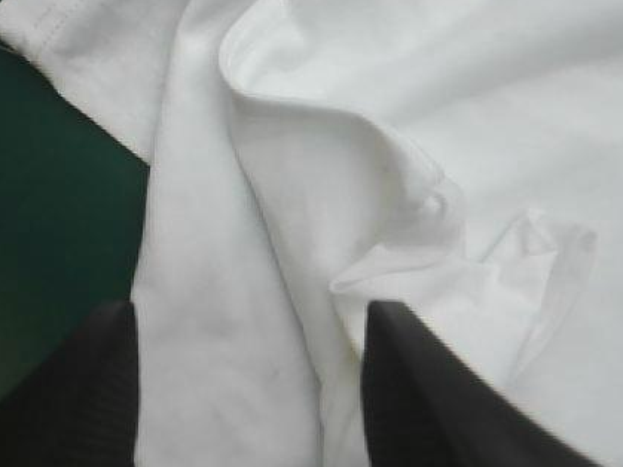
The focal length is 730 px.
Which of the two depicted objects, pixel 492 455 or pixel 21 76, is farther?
pixel 21 76

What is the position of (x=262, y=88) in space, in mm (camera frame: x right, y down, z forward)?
(-17, -51, 256)

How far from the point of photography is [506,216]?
0.27 meters

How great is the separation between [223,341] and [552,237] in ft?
0.40

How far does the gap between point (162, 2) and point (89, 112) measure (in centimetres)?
4.7

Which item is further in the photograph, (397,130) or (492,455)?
(397,130)

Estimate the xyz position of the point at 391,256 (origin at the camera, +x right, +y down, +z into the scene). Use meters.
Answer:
(0.028, 0.008, 0.262)

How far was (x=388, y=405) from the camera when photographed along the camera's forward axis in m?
0.11

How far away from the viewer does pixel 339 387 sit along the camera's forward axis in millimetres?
261

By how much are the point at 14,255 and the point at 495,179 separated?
170 mm

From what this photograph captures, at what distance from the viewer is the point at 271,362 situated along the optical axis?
0.855 ft

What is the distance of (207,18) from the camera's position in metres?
0.25

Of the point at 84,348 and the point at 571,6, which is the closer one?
the point at 84,348

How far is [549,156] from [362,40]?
0.255 feet

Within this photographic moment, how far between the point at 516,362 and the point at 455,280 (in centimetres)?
3.5

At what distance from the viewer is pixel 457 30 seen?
26.2 centimetres

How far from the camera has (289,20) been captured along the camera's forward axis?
25.6 centimetres

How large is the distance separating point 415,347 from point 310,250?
0.16m

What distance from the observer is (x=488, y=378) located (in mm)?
268

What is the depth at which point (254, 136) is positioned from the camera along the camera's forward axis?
0.26 metres

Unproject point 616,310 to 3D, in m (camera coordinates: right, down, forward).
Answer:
(0.105, 0.026, 0.272)
